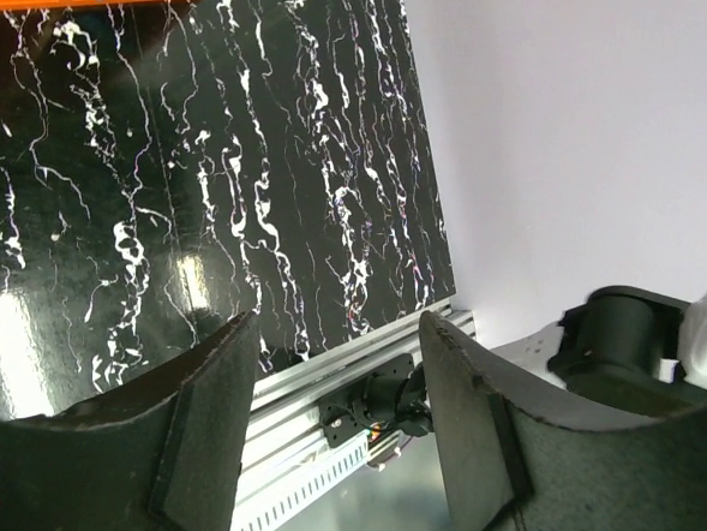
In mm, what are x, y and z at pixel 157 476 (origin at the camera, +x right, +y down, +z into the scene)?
(-29, 32, 69)

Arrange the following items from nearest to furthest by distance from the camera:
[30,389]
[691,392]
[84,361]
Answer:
[691,392] < [30,389] < [84,361]

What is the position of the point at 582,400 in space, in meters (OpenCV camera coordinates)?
(0.041, 0.024, 0.084)

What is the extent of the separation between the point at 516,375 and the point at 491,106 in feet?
2.56

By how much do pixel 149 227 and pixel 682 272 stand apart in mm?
707

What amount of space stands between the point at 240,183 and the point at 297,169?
9.3cm

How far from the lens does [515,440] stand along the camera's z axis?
0.235 ft

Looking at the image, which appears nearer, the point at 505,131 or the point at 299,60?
the point at 299,60

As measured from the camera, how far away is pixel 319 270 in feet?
2.07

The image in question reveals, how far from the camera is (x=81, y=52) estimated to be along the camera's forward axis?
0.43 meters

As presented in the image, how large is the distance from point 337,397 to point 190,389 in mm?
559

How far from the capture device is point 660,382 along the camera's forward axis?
0.32m

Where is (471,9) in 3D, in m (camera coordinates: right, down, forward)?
(0.197, -0.431, 0.780)

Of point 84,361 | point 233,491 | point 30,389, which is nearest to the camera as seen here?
point 233,491

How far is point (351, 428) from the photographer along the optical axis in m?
0.63

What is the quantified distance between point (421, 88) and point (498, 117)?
15.8 cm

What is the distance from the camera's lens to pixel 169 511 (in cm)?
7.4

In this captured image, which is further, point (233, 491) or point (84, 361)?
point (84, 361)

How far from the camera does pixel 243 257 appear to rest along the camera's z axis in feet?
1.79

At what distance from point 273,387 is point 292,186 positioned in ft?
0.83

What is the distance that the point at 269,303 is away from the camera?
567 mm

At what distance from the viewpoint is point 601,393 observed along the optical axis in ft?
1.12
